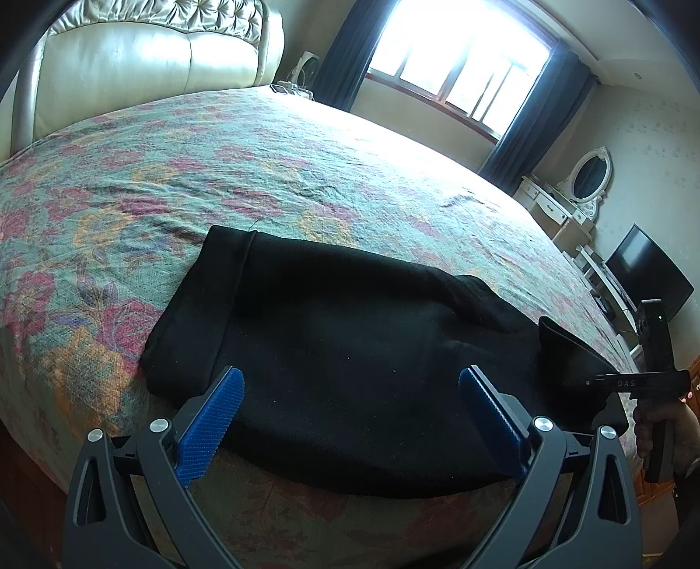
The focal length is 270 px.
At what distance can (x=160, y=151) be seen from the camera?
32.4 centimetres

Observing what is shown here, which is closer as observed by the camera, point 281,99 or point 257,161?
point 257,161

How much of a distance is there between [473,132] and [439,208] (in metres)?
2.924

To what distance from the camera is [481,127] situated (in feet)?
8.333

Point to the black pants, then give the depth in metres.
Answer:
(350, 346), 0.182 metres

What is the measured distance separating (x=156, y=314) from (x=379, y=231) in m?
0.305

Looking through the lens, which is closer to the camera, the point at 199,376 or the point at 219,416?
the point at 219,416

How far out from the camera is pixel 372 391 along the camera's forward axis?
164mm

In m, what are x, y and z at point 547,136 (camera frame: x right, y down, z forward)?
(2.421, -1.919, 2.210)

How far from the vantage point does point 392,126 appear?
2.645 m

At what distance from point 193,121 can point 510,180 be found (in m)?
3.370

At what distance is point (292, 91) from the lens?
1.348 metres

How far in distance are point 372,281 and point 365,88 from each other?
3.141m

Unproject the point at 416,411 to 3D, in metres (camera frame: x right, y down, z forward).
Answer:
(0.044, 0.078, 0.163)

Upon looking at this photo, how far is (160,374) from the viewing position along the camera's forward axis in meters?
0.122

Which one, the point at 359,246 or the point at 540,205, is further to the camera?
the point at 540,205

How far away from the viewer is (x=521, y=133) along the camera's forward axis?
2.287 m

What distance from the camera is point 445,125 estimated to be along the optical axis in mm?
2571
